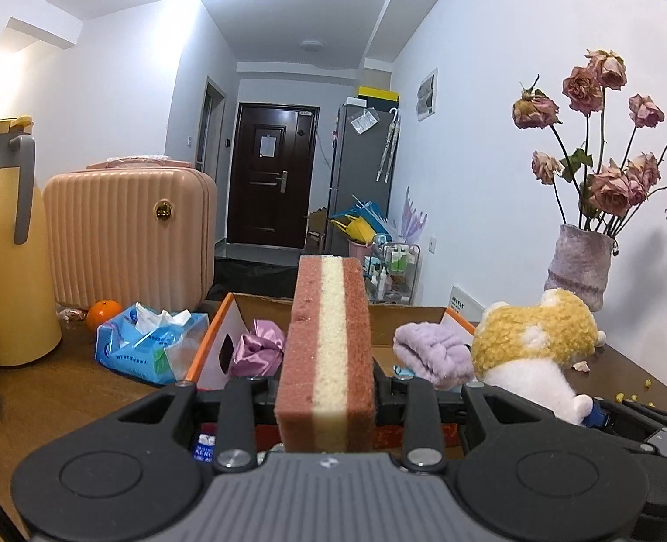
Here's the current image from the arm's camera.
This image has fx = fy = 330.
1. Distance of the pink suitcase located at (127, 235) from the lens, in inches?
16.1 inches or so.
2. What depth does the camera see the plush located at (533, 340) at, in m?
About 0.175 meters from the camera.
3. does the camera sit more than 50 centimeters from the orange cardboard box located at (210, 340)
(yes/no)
no
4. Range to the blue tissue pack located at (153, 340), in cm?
It's 32.8 centimeters away.
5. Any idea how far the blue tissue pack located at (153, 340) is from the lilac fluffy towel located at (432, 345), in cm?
31.3 centimeters or so.
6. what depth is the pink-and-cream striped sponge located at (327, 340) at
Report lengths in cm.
Its depth is about 11.3 centimeters.
